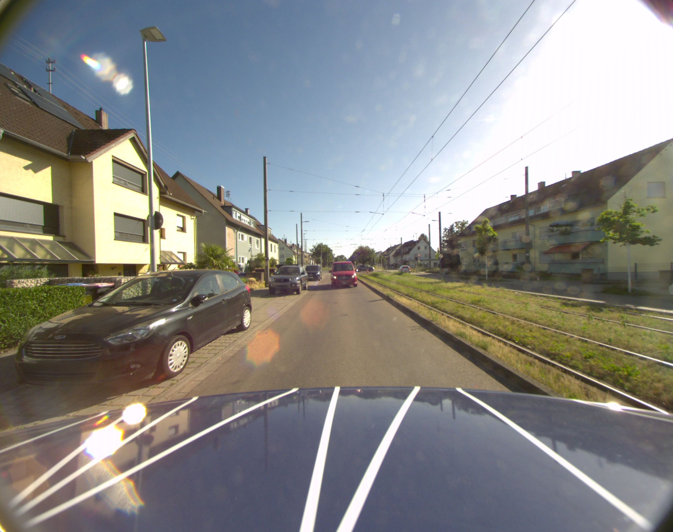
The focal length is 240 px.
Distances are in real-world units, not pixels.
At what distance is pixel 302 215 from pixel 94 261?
28143 mm

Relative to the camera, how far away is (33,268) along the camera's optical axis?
9.27 meters

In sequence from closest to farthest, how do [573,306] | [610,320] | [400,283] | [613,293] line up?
[610,320] → [573,306] → [613,293] → [400,283]

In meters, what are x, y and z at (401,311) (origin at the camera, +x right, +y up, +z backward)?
(2.21, -1.50, -8.23)

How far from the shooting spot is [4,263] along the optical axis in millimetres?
7949

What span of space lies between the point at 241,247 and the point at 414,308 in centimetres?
2564

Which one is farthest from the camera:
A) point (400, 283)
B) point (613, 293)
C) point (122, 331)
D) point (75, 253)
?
point (400, 283)

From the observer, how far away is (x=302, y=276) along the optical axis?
14454mm

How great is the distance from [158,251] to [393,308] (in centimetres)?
1412

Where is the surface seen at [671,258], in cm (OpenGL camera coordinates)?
(2858, 84, -2025)

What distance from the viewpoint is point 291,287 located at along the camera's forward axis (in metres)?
12.8

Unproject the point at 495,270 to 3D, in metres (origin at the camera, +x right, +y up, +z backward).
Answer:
(22.32, -0.25, -33.59)

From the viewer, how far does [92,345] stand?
2.75 m

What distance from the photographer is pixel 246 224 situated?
1228 inches

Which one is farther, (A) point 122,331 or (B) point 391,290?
(B) point 391,290

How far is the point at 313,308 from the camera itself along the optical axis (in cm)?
967

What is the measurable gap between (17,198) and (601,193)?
38.6 metres

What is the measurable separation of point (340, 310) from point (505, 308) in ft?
19.9

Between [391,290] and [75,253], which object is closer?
[75,253]

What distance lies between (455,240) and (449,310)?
35.8 metres

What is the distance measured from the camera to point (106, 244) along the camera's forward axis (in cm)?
1100

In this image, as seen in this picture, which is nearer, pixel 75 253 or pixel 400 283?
pixel 75 253

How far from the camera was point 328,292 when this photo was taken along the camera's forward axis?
1522 centimetres
